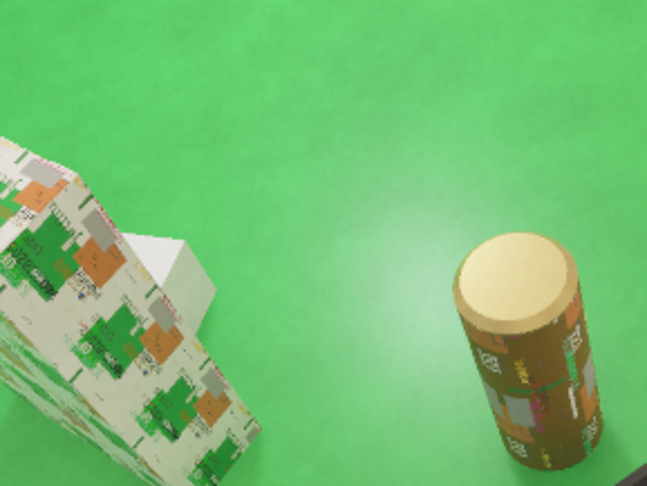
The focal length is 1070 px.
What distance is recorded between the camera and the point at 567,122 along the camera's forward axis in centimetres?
66.8

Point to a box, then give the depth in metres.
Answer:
[21,278], 0.433 metres

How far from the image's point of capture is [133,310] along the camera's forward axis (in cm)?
48.5

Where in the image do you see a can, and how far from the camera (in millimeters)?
(531,348), 434 millimeters

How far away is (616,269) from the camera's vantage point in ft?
1.93

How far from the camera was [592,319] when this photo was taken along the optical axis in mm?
572
